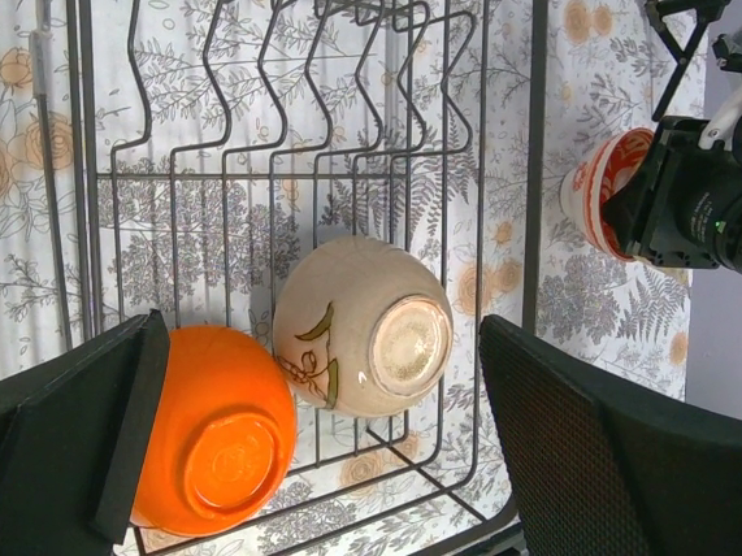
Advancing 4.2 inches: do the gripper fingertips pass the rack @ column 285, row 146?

No.

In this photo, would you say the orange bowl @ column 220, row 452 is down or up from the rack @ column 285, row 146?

Down.

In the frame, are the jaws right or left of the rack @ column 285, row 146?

Right.

